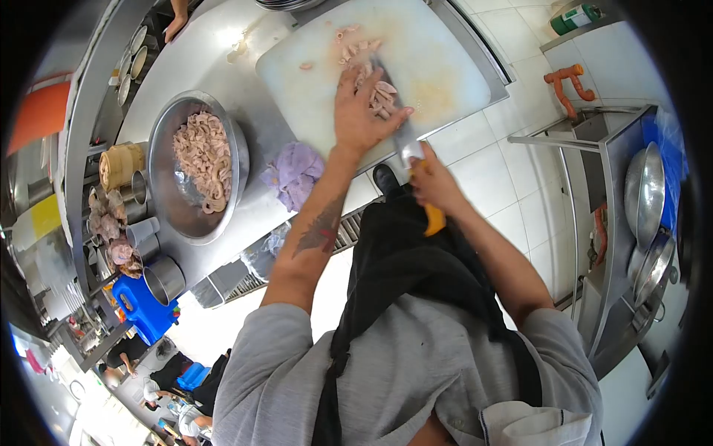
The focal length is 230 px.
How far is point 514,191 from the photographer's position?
117.3 centimetres

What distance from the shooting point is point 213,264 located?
67.0 cm

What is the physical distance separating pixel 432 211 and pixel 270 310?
32.0 cm

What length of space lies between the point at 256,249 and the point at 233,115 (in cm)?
72.2

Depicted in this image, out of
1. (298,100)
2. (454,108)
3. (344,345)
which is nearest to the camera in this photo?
(344,345)

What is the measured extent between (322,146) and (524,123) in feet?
4.546

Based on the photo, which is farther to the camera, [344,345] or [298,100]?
[298,100]

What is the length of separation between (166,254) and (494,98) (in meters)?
1.177

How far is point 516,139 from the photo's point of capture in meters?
1.042

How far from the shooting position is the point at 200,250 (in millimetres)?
658

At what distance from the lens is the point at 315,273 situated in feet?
1.228

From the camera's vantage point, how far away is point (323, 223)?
1.206 ft

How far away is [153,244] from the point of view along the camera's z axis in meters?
0.697

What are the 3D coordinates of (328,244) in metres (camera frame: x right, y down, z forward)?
(-0.031, 0.020, 0.374)

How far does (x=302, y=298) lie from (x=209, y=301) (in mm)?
1458

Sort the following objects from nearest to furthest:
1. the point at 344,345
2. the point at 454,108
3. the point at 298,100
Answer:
the point at 344,345, the point at 454,108, the point at 298,100

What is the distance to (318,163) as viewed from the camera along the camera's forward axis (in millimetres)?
444

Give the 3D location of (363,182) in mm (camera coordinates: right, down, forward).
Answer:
(97, -307, 1380)

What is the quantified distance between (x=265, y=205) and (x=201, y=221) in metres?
0.222

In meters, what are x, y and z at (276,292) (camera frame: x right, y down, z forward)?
(-0.102, 0.086, 0.312)

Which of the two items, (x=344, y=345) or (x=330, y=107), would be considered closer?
(x=344, y=345)

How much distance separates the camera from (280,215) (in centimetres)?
53.6
